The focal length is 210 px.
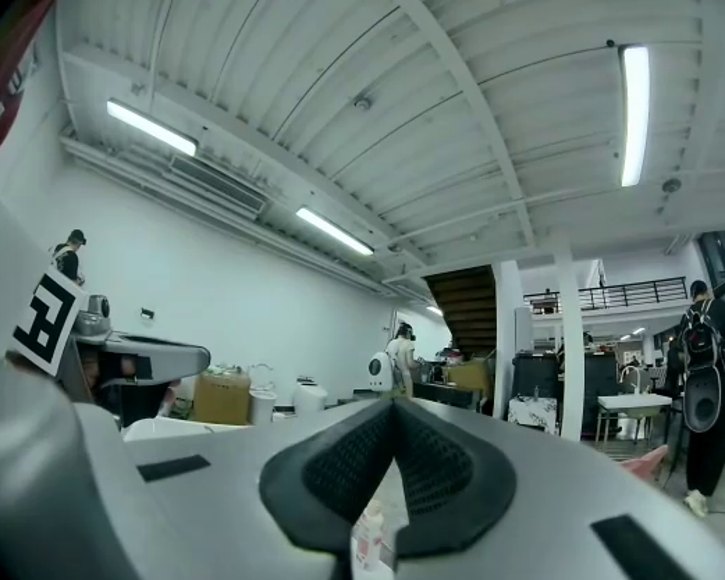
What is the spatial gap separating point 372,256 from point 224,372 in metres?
2.935

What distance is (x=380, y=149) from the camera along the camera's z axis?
1756mm

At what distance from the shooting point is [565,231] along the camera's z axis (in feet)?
6.275

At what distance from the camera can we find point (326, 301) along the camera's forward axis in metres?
4.072

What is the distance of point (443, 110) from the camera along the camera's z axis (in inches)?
49.11

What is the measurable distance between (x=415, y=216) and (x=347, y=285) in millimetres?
2266

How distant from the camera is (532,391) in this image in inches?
74.63

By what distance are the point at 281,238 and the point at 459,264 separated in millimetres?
2772

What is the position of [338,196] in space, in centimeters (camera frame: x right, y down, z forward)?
(-29.4, -108.0, 235.2)

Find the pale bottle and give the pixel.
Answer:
(375,537)

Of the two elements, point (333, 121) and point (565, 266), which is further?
point (565, 266)

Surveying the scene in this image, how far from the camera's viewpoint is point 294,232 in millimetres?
3549

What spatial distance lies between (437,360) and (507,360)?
4.162 ft

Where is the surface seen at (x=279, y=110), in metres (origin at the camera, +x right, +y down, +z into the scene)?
(-0.779, -1.540, 1.479)

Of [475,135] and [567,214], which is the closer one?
[475,135]

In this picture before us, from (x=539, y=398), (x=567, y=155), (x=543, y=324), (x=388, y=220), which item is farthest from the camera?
(x=543, y=324)

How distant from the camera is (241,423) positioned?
2.120 meters

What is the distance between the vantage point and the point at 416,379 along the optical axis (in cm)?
242.6
